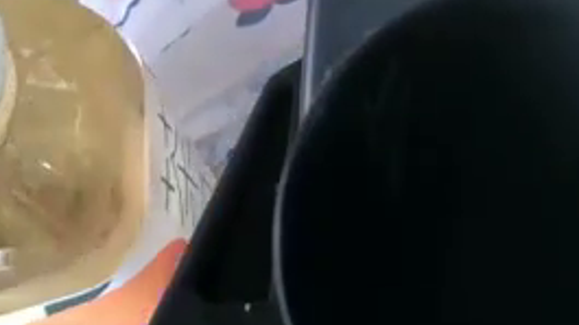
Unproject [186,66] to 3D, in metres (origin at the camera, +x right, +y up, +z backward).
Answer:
(-0.038, 0.037, -0.275)

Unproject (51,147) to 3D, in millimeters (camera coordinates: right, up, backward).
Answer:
(-41, 3, -130)

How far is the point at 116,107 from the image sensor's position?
139 mm

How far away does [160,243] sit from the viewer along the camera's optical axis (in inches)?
6.04

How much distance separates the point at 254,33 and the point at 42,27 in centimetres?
14.4

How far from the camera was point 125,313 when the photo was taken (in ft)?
0.524

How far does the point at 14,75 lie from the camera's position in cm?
12.5

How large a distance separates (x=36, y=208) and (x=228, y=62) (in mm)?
155

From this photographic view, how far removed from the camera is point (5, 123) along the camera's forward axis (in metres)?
0.123

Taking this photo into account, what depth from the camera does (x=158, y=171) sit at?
0.150m

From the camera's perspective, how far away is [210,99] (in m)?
0.276

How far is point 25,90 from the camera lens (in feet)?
0.419

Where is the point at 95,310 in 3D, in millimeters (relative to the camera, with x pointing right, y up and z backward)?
(-39, -30, -152)

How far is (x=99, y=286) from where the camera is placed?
143 millimetres
